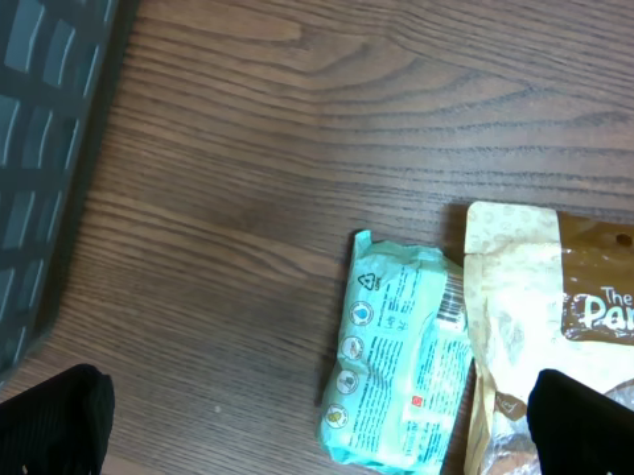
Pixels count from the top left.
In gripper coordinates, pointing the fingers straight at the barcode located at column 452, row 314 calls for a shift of 7.3 cm to the right and 6.4 cm down.
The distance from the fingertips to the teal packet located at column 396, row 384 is 14.5 cm.
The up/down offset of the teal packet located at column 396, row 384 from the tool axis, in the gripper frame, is 9.7 cm down.
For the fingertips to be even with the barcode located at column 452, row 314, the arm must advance 11.5 cm.
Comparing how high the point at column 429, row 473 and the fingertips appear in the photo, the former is lower.
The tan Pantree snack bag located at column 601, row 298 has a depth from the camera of 19.2 cm.
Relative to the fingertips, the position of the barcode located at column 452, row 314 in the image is higher.
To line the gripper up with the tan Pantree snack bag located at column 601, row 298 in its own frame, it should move 13.0 cm to the right and 3.7 cm down.
